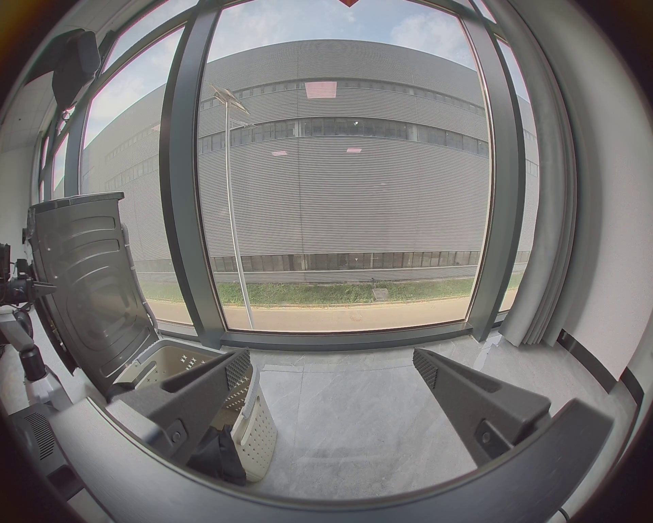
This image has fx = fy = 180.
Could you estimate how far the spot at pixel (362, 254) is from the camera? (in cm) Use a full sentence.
The distance between the lens and the spot at pixel (362, 254) is 76.4 centimeters.
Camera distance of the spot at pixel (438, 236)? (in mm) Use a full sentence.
The distance from the camera to the spot at pixel (438, 236) is 739 millimeters.
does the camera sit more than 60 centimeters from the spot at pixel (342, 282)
Yes.
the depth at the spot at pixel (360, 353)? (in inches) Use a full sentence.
The spot at pixel (360, 353) lies at roughly 32.1 inches from the camera.
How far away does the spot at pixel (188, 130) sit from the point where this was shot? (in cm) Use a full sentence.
From the viewpoint of this photo, the spot at pixel (188, 130) is 51.8 centimeters away.
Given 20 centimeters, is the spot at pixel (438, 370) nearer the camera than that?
Yes.
